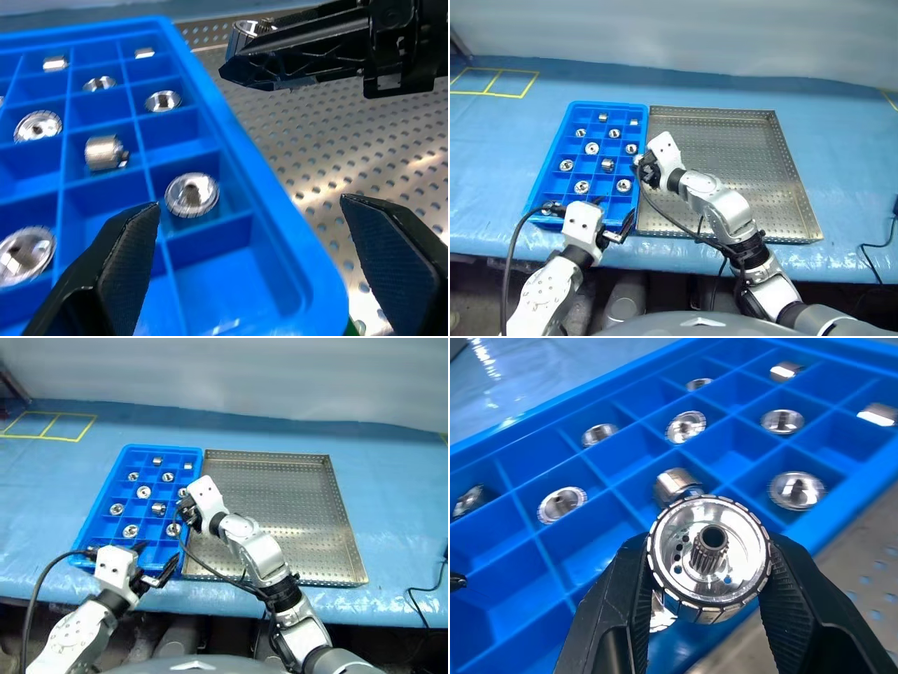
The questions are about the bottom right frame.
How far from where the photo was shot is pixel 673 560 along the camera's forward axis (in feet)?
0.277

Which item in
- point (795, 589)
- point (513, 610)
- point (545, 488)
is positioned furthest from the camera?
point (545, 488)

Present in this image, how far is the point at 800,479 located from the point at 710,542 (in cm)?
13.0

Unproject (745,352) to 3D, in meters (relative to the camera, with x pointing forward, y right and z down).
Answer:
(0.292, 0.074, -0.159)

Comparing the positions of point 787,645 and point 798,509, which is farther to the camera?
point 798,509

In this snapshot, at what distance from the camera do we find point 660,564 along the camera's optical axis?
8.0 cm

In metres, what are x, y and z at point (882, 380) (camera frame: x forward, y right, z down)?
(0.219, 0.161, -0.097)

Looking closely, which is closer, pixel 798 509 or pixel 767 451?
pixel 798 509

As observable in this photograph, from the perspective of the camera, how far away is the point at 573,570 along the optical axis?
0.192 m

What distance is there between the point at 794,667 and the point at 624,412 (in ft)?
0.750

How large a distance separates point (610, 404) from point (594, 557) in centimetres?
14.1

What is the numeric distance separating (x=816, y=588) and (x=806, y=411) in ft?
0.667

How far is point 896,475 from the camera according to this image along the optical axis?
15.0cm

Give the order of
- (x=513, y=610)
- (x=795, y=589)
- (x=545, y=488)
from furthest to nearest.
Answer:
(x=545, y=488) → (x=513, y=610) → (x=795, y=589)

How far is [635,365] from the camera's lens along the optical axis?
25.3 cm

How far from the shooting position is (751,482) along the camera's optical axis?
0.197 meters

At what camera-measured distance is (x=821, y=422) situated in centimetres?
21.0

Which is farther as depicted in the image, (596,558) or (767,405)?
(767,405)

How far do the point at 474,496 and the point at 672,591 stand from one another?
0.203m

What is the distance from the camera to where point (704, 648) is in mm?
103

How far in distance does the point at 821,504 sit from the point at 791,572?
8.2cm

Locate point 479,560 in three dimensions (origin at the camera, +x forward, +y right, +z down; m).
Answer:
(0.204, -0.143, 0.040)

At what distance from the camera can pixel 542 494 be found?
212 mm
